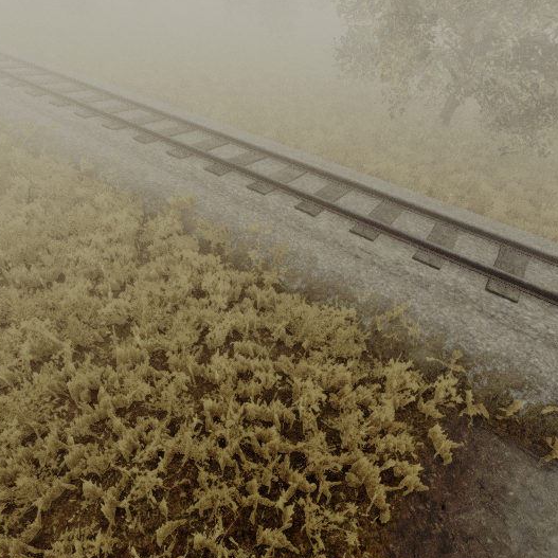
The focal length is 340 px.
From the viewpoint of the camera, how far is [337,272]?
6480 millimetres

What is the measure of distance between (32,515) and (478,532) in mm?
4965

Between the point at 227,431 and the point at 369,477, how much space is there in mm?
1793

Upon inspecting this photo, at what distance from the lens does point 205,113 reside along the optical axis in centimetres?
1365

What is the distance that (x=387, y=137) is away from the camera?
1466cm

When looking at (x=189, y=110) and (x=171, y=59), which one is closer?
(x=189, y=110)

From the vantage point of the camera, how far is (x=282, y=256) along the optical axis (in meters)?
6.53

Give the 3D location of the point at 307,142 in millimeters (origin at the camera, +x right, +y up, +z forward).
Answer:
(981, 4710, 12120)

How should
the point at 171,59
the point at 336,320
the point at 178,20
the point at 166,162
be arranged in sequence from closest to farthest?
the point at 336,320 < the point at 166,162 < the point at 171,59 < the point at 178,20

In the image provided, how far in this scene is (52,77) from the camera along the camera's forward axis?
14.0 meters

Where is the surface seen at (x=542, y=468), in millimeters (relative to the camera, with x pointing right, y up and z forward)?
(3602, -2602, 4561)

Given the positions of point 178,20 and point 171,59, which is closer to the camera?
point 171,59

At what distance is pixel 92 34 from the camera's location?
25800 mm

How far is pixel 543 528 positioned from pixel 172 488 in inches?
176

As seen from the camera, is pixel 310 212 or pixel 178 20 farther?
pixel 178 20

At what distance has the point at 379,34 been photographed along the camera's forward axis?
12.4 meters

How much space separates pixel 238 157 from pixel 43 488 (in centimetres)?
856

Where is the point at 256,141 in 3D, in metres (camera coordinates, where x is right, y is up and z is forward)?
(-0.75, 4.54, 11.56)

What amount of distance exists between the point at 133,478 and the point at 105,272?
3660mm

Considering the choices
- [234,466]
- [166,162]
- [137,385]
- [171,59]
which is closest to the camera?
[234,466]

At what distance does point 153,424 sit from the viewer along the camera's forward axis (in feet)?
13.5

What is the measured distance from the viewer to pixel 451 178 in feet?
36.3
